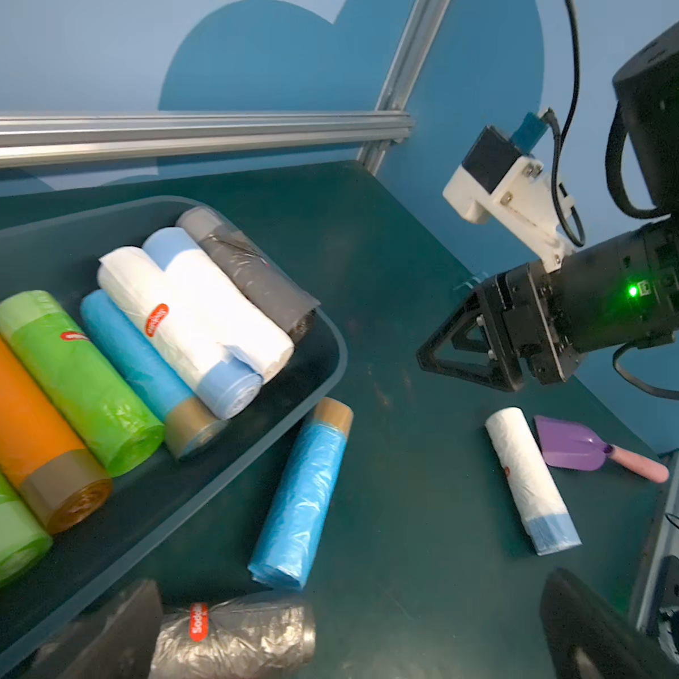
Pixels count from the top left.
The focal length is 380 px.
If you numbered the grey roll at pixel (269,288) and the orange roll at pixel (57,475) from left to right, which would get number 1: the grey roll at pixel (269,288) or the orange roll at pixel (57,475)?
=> the orange roll
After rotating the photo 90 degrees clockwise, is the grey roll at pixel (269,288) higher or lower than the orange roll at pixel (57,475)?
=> lower
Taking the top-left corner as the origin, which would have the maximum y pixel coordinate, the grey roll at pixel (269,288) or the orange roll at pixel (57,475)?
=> the orange roll
